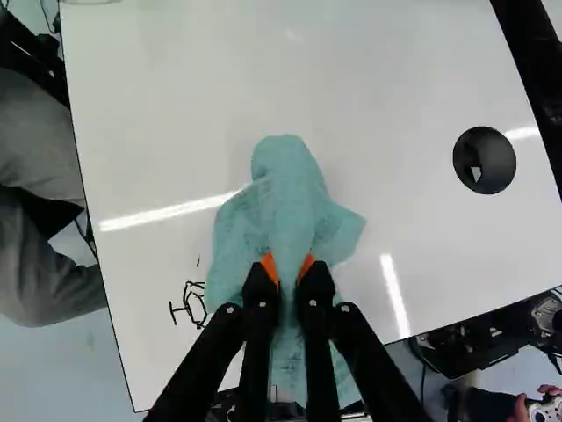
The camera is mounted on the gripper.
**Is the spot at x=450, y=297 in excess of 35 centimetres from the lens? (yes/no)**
No

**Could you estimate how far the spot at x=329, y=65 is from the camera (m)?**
0.265 metres

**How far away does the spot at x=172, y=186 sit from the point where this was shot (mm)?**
250 millimetres

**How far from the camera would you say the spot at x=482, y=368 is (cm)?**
87.4 centimetres

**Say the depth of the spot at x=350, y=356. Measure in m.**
0.109 metres

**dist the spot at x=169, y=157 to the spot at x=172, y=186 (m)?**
0.036 metres

